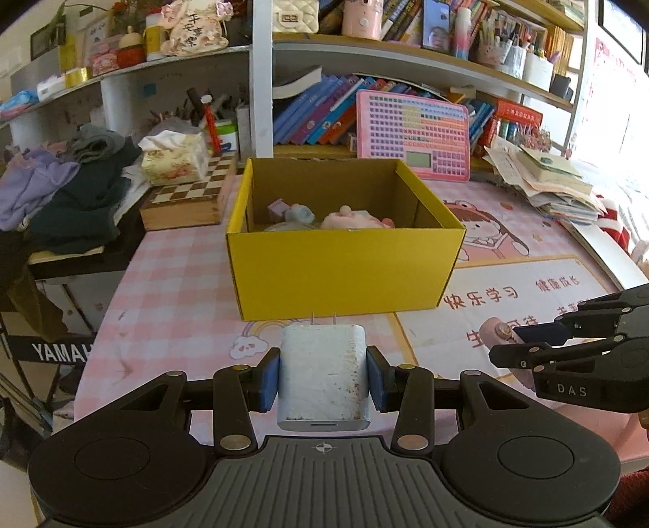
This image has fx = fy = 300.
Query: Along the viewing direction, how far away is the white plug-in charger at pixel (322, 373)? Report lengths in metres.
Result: Looks like 0.128 m.
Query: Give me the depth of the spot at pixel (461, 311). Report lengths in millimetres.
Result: I'd say 367 mm.
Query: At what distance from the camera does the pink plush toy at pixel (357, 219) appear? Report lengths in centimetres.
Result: That's 36.3 cm.
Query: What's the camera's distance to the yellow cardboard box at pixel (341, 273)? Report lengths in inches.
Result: Roughly 12.1 in.
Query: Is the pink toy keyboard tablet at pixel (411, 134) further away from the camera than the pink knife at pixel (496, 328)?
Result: yes
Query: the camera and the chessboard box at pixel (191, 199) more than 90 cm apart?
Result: no
